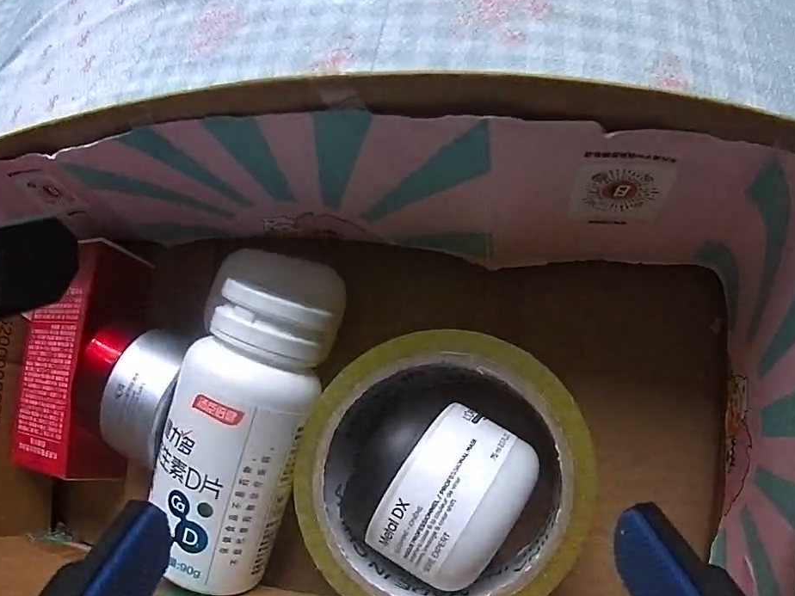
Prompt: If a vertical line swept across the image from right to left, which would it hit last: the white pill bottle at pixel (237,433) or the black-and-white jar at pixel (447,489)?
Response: the white pill bottle

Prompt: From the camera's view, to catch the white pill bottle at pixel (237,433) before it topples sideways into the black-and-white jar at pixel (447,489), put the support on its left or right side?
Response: right

